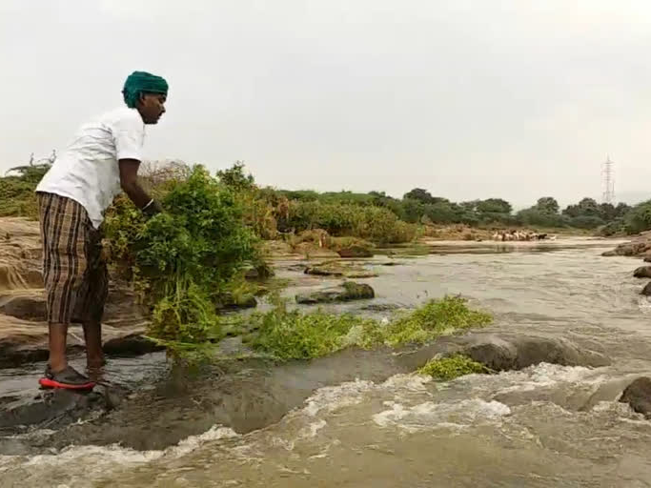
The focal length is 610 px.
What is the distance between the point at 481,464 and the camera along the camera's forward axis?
12.8ft

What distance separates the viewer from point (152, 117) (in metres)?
4.91

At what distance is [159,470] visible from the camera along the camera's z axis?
3.84 m

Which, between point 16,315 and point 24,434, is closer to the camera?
point 24,434

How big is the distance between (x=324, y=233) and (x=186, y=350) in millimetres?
24113

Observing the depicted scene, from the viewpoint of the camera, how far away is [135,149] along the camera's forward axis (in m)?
4.60

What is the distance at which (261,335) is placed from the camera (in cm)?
645

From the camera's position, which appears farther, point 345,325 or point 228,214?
point 345,325

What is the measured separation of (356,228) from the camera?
3502 centimetres

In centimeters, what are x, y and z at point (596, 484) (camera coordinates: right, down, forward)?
(159, 141, 362)

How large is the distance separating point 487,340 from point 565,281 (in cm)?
945

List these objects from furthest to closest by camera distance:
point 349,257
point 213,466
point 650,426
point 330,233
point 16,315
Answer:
point 330,233 > point 349,257 > point 16,315 > point 650,426 > point 213,466

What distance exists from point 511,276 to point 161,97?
1311 centimetres

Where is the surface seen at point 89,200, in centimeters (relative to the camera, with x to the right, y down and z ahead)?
(-182, -33, 472)

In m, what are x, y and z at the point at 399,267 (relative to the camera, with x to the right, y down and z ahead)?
(2.29, 0.72, 18.97)

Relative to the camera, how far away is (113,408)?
4661 mm

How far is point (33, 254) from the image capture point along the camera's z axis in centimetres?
1003

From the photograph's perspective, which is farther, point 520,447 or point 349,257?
point 349,257

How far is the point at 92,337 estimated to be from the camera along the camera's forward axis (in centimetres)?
531

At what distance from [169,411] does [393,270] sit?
535 inches

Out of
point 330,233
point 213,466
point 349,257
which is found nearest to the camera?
point 213,466

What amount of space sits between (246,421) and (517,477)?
203cm

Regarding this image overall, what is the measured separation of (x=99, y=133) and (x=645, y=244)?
2482 cm
